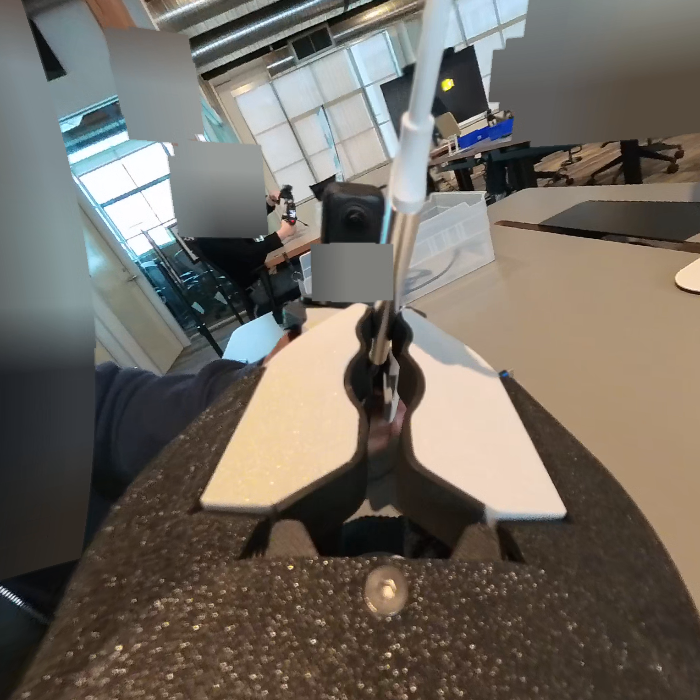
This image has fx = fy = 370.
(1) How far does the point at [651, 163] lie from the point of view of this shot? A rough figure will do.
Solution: 289 centimeters.
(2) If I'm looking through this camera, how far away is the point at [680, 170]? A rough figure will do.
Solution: 251 centimeters.
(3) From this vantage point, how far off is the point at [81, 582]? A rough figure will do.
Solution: 6 centimeters.
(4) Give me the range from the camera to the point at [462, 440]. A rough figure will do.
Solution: 8 centimeters.
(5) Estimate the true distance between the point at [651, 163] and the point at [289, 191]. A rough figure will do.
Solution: 309 centimeters.
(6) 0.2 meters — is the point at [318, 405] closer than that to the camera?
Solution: Yes.
